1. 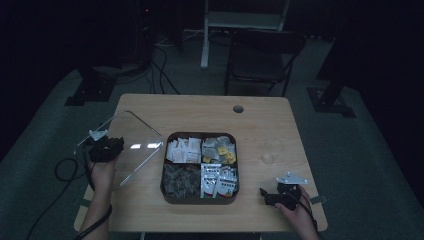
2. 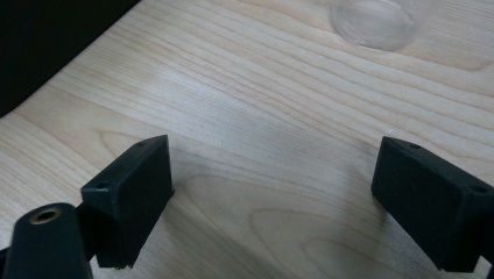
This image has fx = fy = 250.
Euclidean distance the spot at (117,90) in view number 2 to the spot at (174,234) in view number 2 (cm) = 7.6
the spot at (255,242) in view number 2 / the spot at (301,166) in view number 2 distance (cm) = 3.5
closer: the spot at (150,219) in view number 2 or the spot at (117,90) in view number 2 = spot at (150,219) in view number 2
